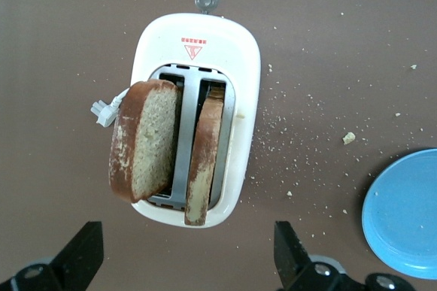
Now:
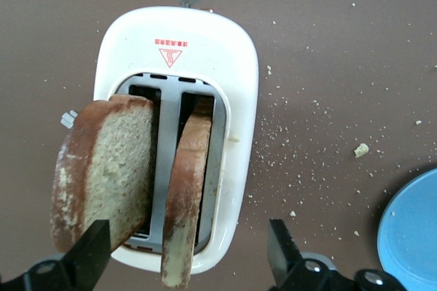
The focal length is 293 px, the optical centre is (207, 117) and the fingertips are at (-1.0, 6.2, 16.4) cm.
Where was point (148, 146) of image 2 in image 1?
[173, 122]
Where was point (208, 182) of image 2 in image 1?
[220, 150]
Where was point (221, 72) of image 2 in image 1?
[232, 64]
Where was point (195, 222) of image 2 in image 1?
[212, 169]
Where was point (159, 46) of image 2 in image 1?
[185, 43]
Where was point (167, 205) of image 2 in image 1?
[192, 155]
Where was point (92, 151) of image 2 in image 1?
[140, 114]
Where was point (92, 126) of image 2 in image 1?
[140, 97]
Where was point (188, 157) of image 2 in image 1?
[208, 122]
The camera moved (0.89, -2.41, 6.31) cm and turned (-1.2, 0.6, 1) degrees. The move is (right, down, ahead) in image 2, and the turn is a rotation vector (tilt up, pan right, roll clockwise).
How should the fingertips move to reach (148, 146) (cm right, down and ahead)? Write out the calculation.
In image 1: (173, 122)
Lens distortion: small
With the camera's turn undone = (173, 122) rotated by (1.2, -0.6, -1) degrees = (170, 116)
Shift in y = 116 − 146 = -30 px
Pixels from centre = 116 − 117 = -1 px
Depth = (focal length × move down − pixels from centre × move ahead) ÷ shift = (293 × (-2.41) − (-1) × 6.31) ÷ (-30) = (-706.13 − (-6.31)) ÷ (-30) = -699.82 ÷ (-30) = 23.3 cm
Right of the camera = (x − centre x) × depth ÷ focal length = (148 − 207) × 23.3 ÷ 293 = -4.7 cm
Down from the camera = (y − centre y) × depth ÷ focal length = (146 − 117) × 23.3 ÷ 293 = 2.3 cm
Offset = (right, down, depth) − fingertips = (-4.7, 2.3, 23.3) − (-1.0, 6.2, 16.4) = (-3.7, -3.9, 6.9) cm
Is that point where the fingertips would close? no
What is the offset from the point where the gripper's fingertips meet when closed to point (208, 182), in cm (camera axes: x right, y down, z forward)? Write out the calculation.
In image 1: (220, 150)
Lens distortion: small
With the camera's turn undone = (220, 150) rotated by (1.2, -0.6, -1) degrees = (217, 144)
Shift in y = 144 − 182 = -38 px
Pixels from centre = 144 − 117 = 27 px
Depth = (focal length × move down − pixels from centre × move ahead) ÷ shift = (293 × (-2.41) − 27 × 6.31) ÷ (-38) = (-706.13 − 170.37) ÷ (-38) = -876.5 ÷ (-38) = 23.1 cm
Right of the camera = (x − centre x) × depth ÷ focal length = (208 − 207) × 23.1 ÷ 293 = 0.1 cm
Down from the camera = (y − centre y) × depth ÷ focal length = (182 − 117) × 23.1 ÷ 293 = 5.1 cm
Offset = (right, down, depth) − fingertips = (0.1, 5.1, 23.1) − (-1.0, 6.2, 16.4) = (1.1, -1.1, 6.7) cm
Is that point where the fingertips would close? no
